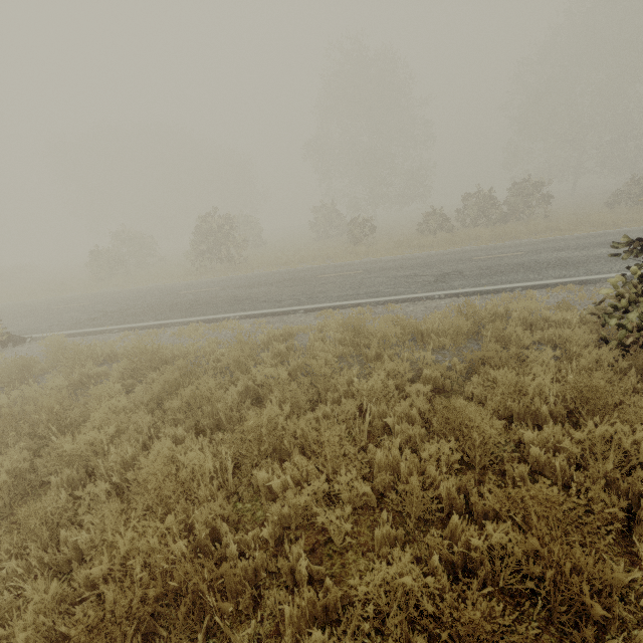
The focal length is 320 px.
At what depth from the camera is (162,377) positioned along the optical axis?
5.22 m

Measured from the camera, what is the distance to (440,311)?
7434 millimetres

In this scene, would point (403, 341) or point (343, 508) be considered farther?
point (403, 341)

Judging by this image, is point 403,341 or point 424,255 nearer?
point 403,341

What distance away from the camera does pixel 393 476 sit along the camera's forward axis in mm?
3311

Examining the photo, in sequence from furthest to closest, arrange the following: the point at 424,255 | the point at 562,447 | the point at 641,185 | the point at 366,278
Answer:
the point at 641,185 > the point at 424,255 > the point at 366,278 > the point at 562,447

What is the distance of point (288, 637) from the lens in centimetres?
221

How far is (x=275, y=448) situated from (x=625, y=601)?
10.9 feet

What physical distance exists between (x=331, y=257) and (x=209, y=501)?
54.3 ft

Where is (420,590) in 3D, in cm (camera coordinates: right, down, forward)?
(70, 191, 229)

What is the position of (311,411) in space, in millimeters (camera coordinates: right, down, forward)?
(-149, 1400, 5004)

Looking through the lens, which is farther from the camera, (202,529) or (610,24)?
(610,24)

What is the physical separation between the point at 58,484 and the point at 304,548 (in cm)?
317

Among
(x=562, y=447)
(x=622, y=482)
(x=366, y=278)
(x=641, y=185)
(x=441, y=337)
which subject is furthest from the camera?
(x=641, y=185)

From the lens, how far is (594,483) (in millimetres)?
3045

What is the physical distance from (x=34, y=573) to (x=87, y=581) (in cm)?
69

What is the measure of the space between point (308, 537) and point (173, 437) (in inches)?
94.1

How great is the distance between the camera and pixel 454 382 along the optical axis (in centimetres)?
519

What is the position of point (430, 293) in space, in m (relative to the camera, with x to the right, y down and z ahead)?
(3.01, -0.76, 8.88)

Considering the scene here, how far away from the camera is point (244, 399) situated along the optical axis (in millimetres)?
5535
